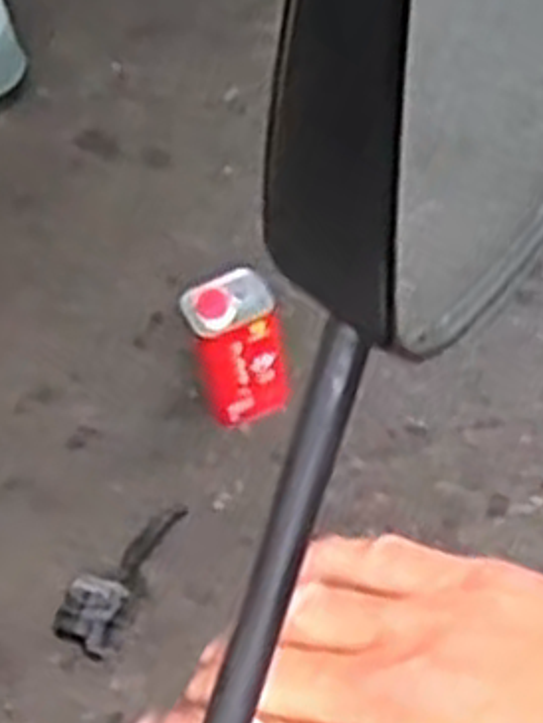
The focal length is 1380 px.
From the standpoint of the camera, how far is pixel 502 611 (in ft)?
1.168

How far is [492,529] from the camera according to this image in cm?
152.8

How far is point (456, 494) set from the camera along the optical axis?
155.1 cm

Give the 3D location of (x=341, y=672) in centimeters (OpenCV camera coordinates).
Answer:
(1.9, 8.2, 36.2)

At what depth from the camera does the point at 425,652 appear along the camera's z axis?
348 mm

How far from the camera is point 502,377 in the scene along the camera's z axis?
160.5 centimetres

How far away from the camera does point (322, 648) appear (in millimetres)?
372

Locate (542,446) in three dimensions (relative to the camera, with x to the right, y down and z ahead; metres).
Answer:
(0.313, 0.099, 1.574)

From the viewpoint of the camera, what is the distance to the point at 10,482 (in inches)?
63.05

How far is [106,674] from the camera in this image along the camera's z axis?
4.832 ft

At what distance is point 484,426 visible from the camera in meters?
1.586
